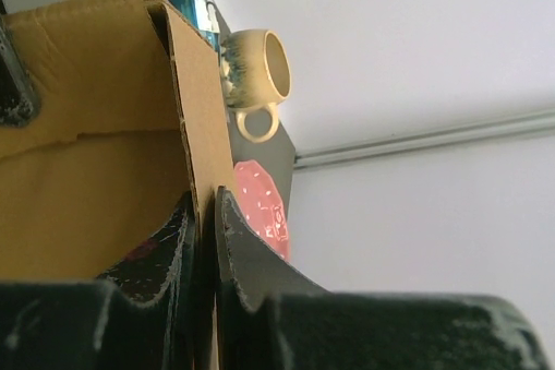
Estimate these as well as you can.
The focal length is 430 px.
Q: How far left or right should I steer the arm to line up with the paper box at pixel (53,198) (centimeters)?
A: 7.1 cm to the left.
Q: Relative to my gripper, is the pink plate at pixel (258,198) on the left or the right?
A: Right.
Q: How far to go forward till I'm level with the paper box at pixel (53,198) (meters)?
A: Approximately 0.025 m.
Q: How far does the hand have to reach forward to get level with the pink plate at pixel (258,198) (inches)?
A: Approximately 9.2 in.
